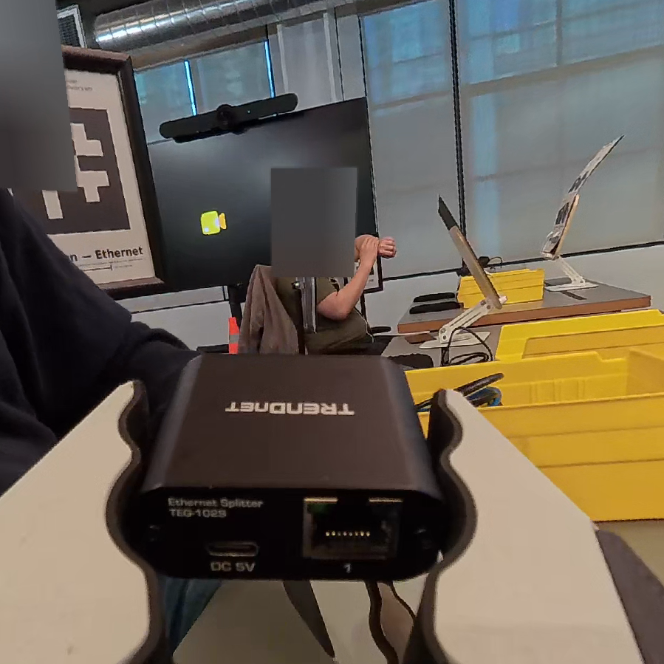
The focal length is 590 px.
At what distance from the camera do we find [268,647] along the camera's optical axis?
332 mm

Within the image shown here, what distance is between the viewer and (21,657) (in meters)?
0.06

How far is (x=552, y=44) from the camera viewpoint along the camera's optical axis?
5.14 m

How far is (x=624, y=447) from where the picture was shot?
446 mm

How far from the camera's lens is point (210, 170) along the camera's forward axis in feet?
13.68

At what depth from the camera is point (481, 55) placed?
5.22 meters

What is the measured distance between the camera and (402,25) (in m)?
5.29

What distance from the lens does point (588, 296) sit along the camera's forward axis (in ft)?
7.14

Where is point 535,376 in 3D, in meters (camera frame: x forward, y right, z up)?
(0.645, 0.209, -0.058)

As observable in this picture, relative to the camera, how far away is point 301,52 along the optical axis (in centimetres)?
511.4
